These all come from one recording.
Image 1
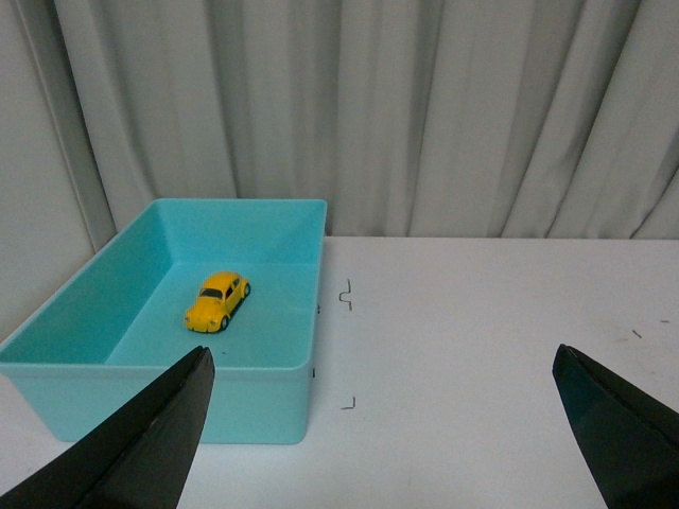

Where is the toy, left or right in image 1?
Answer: left
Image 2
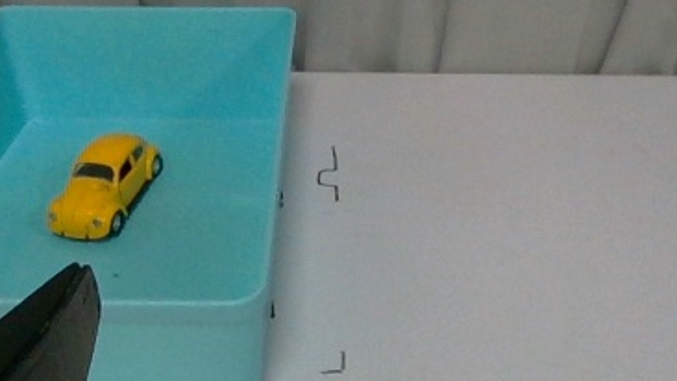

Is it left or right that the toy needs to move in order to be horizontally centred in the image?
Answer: right
